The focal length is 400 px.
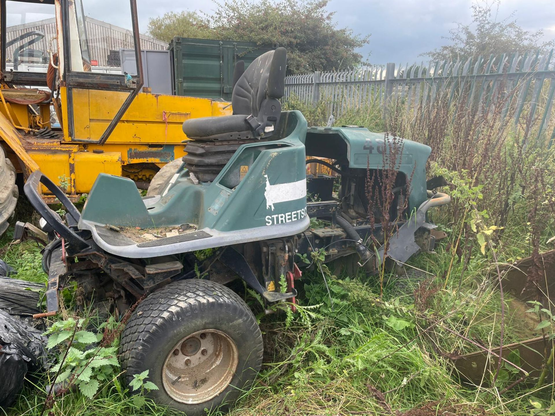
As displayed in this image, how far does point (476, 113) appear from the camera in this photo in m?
4.60

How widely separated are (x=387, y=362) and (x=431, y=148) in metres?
2.52

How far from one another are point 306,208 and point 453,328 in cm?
122

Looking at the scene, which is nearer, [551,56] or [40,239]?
[40,239]

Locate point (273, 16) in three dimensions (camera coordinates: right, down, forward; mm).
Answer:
(-173, -7427, 15281)

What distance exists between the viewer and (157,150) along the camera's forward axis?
18.0 feet

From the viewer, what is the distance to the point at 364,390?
219cm

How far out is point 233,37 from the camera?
15898mm

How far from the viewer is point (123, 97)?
4.78 metres

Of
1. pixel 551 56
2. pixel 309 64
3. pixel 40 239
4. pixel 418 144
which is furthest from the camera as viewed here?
pixel 309 64

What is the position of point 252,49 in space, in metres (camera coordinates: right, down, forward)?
(-0.72, -4.53, 11.30)

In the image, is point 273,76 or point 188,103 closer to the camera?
point 273,76

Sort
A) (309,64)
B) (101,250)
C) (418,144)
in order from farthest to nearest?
(309,64) > (418,144) > (101,250)

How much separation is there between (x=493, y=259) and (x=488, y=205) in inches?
22.9

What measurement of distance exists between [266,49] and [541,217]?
32.3ft

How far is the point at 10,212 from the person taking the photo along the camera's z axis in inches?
155

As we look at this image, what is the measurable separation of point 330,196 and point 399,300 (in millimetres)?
1127

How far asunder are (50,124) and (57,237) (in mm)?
3685

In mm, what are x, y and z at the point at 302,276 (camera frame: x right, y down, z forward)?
(195, 534, 3086)

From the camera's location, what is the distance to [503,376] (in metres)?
2.18

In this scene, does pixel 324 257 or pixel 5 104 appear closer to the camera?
pixel 324 257

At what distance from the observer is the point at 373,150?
9.59ft

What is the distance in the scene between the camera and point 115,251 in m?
2.00
